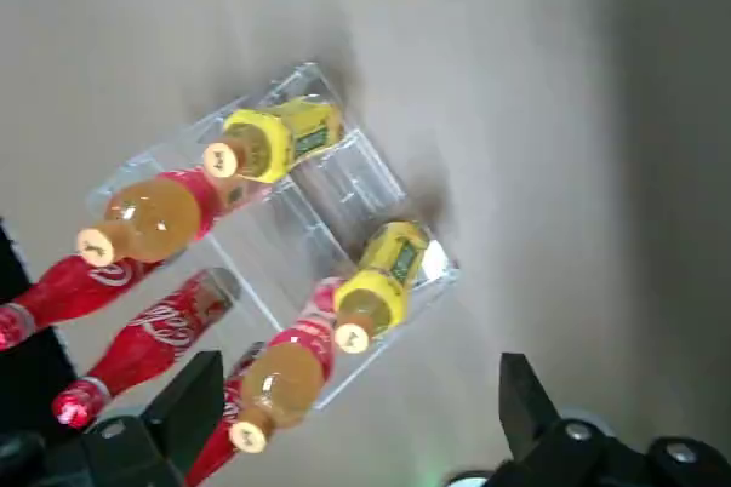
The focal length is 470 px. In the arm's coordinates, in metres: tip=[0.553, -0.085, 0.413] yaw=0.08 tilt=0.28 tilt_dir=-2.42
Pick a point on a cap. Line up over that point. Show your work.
Cap: at (101, 244)
Spot straight below the gripper: (468, 150)
Gap right in the picture ≈ -0.228 m
Gap up in the picture ≈ -0.023 m
Picture right, in the arm's axes = (cos(yaw), sin(yaw)) = (cos(0.08), sin(0.08)) = (0.997, 0.080)
Picture up, in the arm's axes = (-sin(yaw), cos(yaw)) = (-0.080, 0.997)
Move = gap right * picture right + gap up * picture up = -0.228 * (0.997, 0.080) + (-0.023) * (-0.080, 0.997) = (-0.225, -0.041) m
Target = tip + move = (0.553, -0.085) + (-0.225, -0.041) = (0.328, -0.126) m
Length of the move = sqrt((-0.225)^2 + (-0.041)^2) = 0.229 m
Lined up before the move (within 0.02 m)? 0.229 >= 0.02, so no
